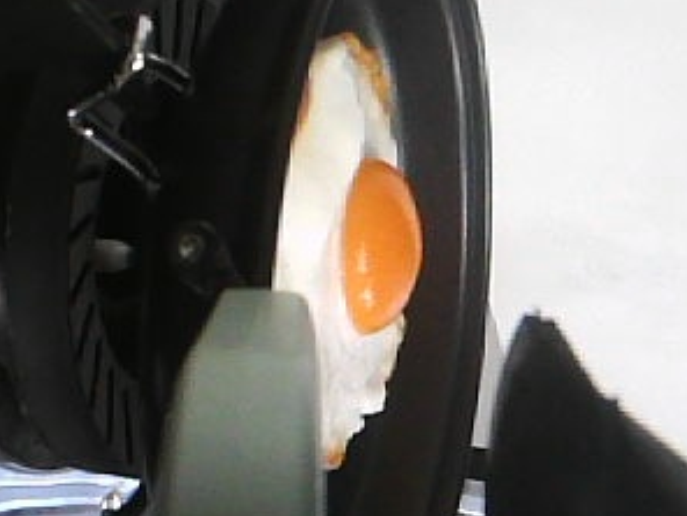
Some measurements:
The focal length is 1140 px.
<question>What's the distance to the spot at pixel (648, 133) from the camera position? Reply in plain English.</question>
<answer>The estimated depth of the spot at pixel (648, 133) from the camera is 658 mm.</answer>
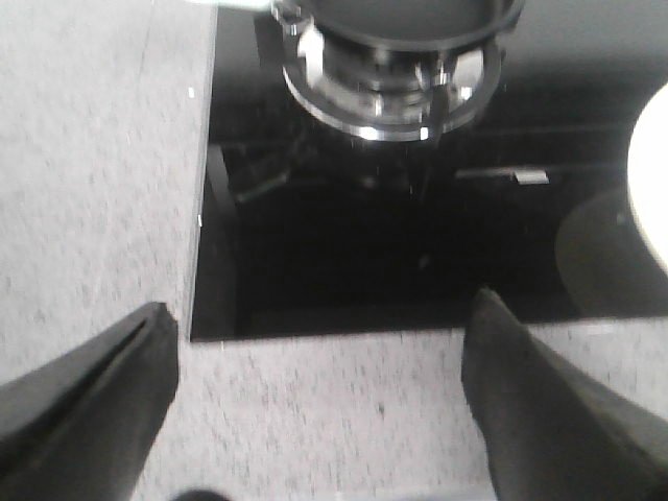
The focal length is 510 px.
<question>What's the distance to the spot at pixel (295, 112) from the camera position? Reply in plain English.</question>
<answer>The estimated depth of the spot at pixel (295, 112) from the camera is 405 mm.</answer>
